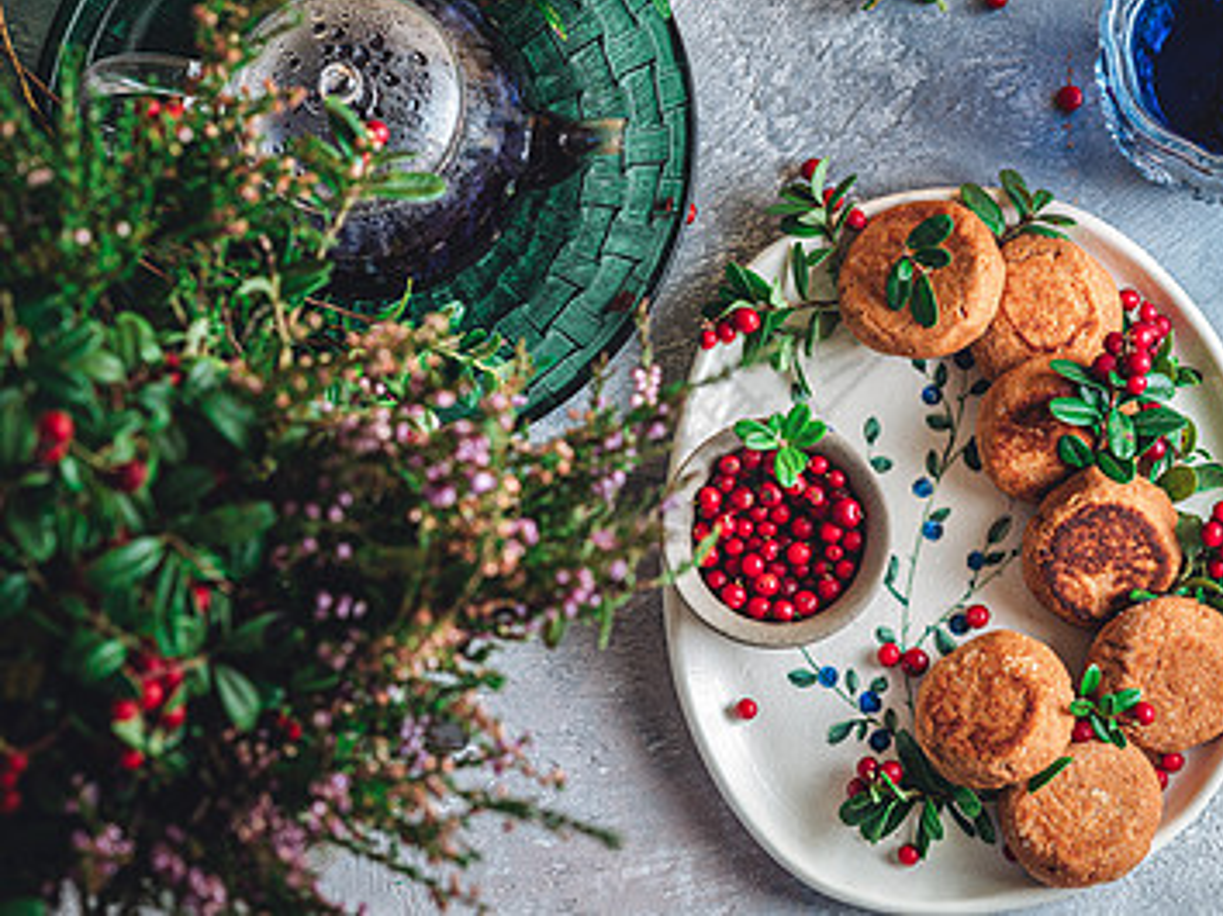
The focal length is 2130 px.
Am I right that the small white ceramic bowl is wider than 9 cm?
no
